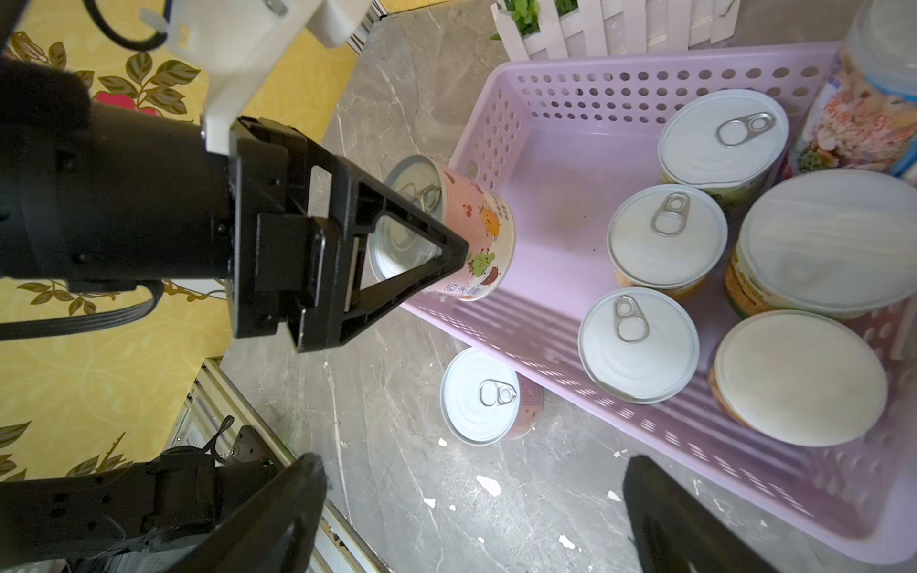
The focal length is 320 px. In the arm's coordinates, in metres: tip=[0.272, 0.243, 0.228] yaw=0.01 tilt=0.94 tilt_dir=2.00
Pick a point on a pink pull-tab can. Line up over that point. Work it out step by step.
Pink pull-tab can: pixel (476, 223)
Where the gripper would land: (593, 439)
Error right in the image ≈ -0.024 m
Error up in the image ≈ 0.113 m
Image right, in the arm's axes = (cos(yaw), sin(yaw)) = (cos(0.01), sin(0.01)) = (1.000, 0.010)
Image up, in the arm's axes = (-sin(yaw), cos(yaw)) = (-0.010, 1.000)
Move = error right × image right + error up × image up = -0.024 × (1.000, 0.010) + 0.113 × (-0.010, 1.000) = (-0.025, 0.113) m
Target = tip + move = (0.272, 0.243) + (-0.025, 0.113) = (0.247, 0.356) m
Length of the move = √((-0.025)² + 0.113²) = 0.116 m
Lined up before moving (within 0.02 m)? 0.116 ≥ 0.02, so no
